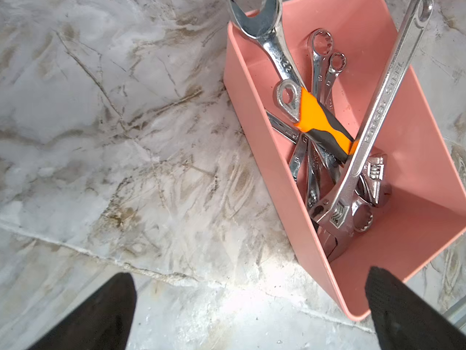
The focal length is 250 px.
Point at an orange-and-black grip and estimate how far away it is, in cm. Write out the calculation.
Location: (317, 123)
Edges: (312, 139), (332, 114)
Size in pixels = √((332 − 312)² + (139 − 114)²) = 32 px
Actual size ≈ 2.6 cm
Distance from the camera = focal length × actual size ÷ size in pixels = 250 × 2.6 ÷ 32 = 20.3 cm
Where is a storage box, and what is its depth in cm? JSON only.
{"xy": [427, 214], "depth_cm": 24.4}
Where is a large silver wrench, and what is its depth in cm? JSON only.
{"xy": [332, 213], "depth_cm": 22.7}
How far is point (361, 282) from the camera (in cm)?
20.7
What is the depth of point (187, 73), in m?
0.250
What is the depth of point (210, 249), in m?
0.236
